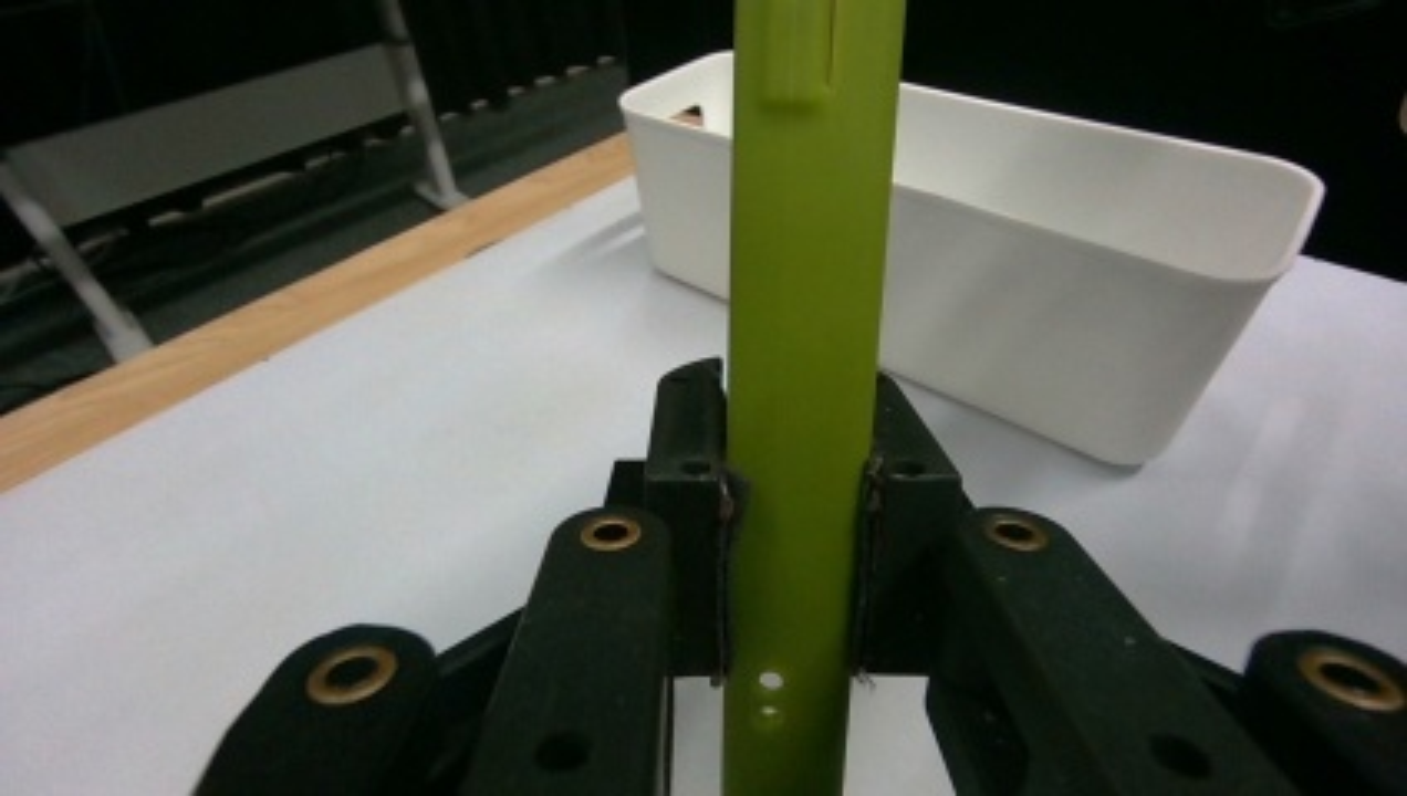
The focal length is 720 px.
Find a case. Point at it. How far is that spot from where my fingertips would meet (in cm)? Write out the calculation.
Where the fingertips would meet: pixel (765, 446), depth ~ 11.4 cm
Case: pixel (814, 300), depth ~ 7.5 cm
Forward = object depth - fingertip depth = 7.5 - 11.4 = -3.9 cm
Right of the fingertips ~ 0.2 cm
Down from the fingertips ~ -1.8 cm
Distance = sqrt(forward**2 + right**2 + down**2) = sqrt((-3.9)**2 + 0.2**2 + (-1.8)**2) = 4.3 cm
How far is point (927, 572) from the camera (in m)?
0.08
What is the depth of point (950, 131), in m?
0.34
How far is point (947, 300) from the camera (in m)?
0.28
